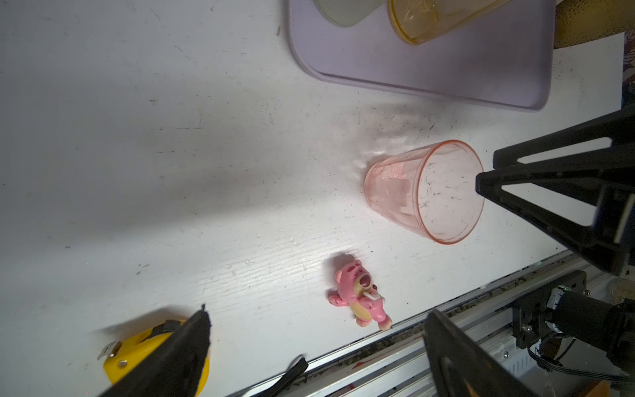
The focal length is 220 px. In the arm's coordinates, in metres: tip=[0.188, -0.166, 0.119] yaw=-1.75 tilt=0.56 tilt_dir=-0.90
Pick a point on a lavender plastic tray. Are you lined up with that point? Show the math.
Lavender plastic tray: pixel (486, 64)
Spot straight below the gripper: (265, 248)
Offset right in the picture ≈ 0.276 m
Offset up in the picture ≈ 0.191 m
Picture right, in the arm's axes = (cos(yaw), sin(yaw)) = (cos(-1.75), sin(-1.75)) = (-0.178, -0.984)
Picture up, in the arm's axes = (-sin(yaw), cos(yaw)) = (0.984, -0.178)
Move = offset right · picture right + offset up · picture up = 0.276 · (-0.178, -0.984) + 0.191 · (0.984, -0.178) = (0.139, -0.306) m
Target = tip + move = (0.188, -0.166) + (0.139, -0.306) = (0.327, -0.472) m
Distance to move = √(0.139² + (-0.306)²) = 0.336 m
Lined up (within 0.02 m)? 0.336 ≥ 0.02, so no
